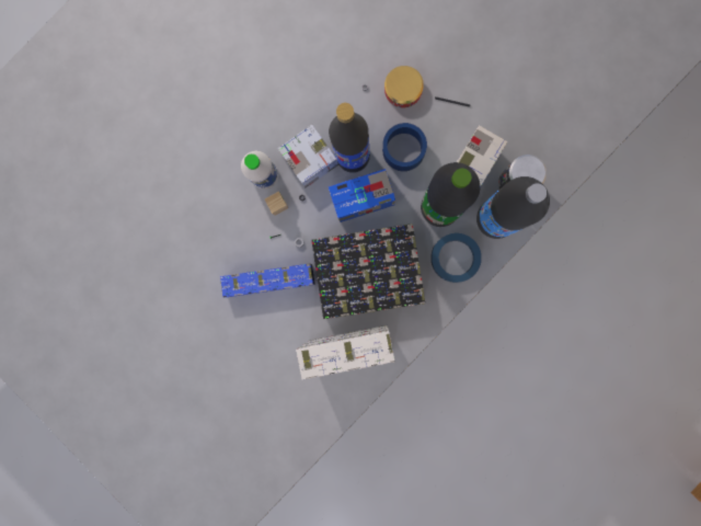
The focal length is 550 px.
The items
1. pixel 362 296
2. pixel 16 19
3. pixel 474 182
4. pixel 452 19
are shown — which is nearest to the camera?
pixel 474 182

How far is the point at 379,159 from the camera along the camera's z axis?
1235 millimetres

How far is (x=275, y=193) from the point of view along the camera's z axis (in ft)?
3.954

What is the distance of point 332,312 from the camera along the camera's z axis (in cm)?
116.0

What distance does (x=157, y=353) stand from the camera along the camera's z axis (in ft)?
4.047

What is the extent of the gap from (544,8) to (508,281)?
882 mm

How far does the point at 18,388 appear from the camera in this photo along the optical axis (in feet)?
4.083

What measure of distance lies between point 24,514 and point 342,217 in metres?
1.611

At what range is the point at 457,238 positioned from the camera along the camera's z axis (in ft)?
3.911

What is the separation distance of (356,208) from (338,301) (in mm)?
198

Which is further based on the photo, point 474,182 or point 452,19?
point 452,19

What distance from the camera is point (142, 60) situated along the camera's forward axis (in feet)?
4.182

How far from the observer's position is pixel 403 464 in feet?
6.008

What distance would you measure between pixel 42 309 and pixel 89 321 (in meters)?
0.113

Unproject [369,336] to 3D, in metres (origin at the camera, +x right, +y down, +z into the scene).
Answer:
(0.035, 0.135, 1.013)

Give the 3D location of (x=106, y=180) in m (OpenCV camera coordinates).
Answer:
(-0.555, -0.188, 1.262)

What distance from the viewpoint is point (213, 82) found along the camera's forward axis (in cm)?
126.4

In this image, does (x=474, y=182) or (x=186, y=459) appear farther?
(x=186, y=459)

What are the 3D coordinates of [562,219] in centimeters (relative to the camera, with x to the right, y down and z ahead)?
(70.8, -14.4, 185.2)

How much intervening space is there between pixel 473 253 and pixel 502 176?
0.568 ft

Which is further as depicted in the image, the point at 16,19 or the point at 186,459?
the point at 16,19

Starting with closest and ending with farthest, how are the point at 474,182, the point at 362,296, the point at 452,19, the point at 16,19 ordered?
the point at 474,182
the point at 362,296
the point at 452,19
the point at 16,19

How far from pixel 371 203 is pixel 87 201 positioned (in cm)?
65.2
